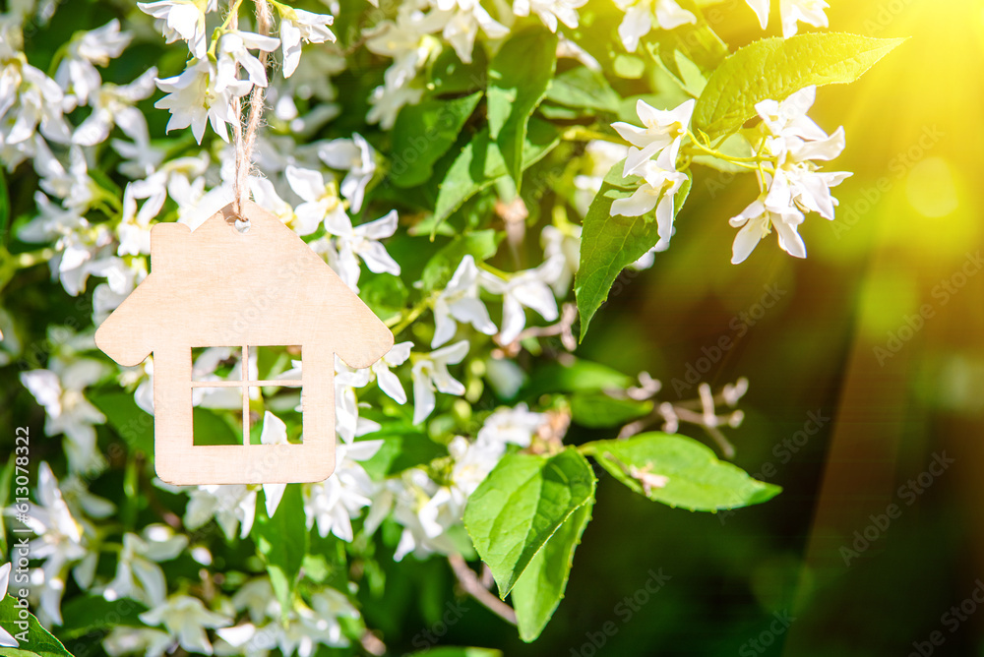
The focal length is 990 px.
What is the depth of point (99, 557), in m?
0.280
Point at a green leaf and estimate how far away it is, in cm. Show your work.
Position in the image: (782, 74)
Opposite edges: (694, 109), (898, 38)
Size in the image = √((898 - 694)² + (109 - 38)²) = 216 px
Actual size ≈ 4.4 cm
Depth = focal length · actual size / size in the image = 990 · 4.4 / 216 = 20.2 cm
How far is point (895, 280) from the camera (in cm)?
30.0
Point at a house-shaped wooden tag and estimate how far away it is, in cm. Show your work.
Position in the image: (240, 318)
Opposite edges: (216, 214), (267, 480)
Size in the image = √((267 - 216)² + (480 - 214)²) = 271 px
Actual size ≈ 5.5 cm
Depth = focal length · actual size / size in the image = 990 · 5.5 / 271 = 20.1 cm
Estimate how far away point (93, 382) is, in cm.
26.5
